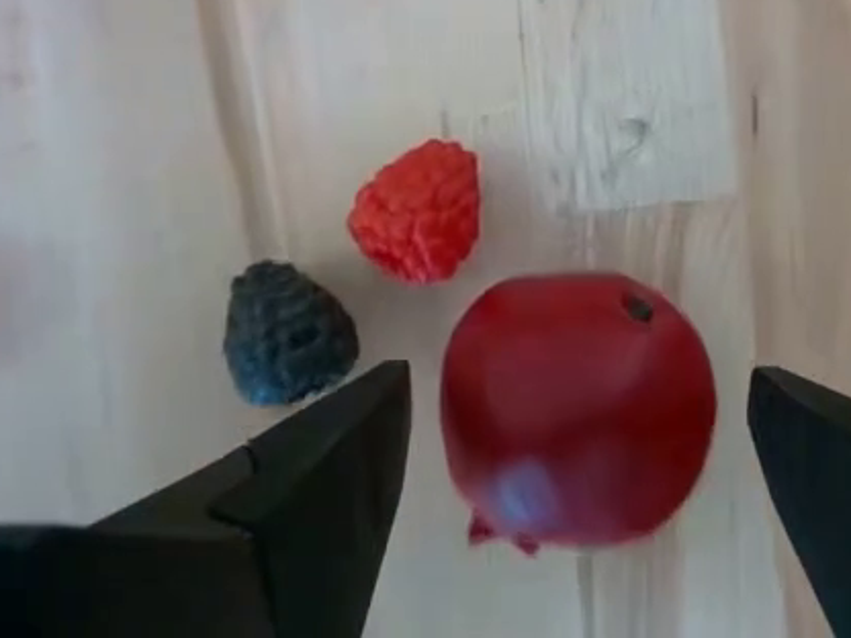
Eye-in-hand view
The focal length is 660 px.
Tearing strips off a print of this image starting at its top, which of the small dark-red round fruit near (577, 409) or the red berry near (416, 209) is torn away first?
the red berry
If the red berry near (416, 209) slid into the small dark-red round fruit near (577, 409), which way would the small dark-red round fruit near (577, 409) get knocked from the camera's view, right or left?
right
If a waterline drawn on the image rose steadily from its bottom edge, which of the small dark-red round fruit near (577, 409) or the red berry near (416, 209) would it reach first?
the small dark-red round fruit
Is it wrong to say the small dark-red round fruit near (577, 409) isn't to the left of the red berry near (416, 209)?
no
